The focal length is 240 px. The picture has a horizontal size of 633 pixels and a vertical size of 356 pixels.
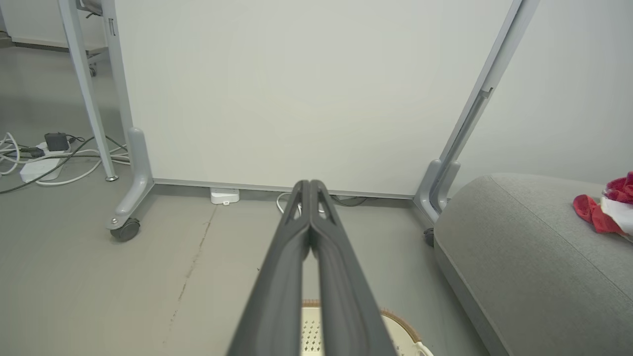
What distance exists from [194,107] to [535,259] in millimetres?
848

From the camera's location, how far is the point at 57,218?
26.20 inches

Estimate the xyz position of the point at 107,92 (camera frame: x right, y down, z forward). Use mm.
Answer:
(-1499, -556, 1674)

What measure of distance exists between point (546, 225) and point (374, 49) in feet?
1.804

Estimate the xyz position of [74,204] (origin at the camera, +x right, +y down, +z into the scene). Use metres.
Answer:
(-0.756, 0.110, 0.722)

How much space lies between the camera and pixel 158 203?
78.9 centimetres

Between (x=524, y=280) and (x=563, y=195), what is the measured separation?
0.216 m

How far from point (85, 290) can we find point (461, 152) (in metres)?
1.155

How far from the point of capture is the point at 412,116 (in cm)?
76.6

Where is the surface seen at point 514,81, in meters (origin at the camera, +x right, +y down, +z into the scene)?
(0.620, -0.276, 0.739)

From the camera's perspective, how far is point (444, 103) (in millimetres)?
753

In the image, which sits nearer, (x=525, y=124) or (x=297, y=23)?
(x=297, y=23)

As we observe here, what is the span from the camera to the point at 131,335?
0.467m

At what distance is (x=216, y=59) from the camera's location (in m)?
0.614

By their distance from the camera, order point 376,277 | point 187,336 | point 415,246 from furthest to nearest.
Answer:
point 415,246 → point 376,277 → point 187,336

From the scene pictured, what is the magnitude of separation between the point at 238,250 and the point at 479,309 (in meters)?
0.610

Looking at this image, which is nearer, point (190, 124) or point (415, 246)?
point (190, 124)

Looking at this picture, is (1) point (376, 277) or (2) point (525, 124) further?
(2) point (525, 124)

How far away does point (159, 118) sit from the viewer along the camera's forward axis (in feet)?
2.220

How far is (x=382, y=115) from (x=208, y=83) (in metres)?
0.507

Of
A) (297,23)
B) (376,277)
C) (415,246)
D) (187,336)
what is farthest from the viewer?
(415,246)

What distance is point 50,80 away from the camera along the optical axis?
61.68 inches

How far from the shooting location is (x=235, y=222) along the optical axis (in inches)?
30.66
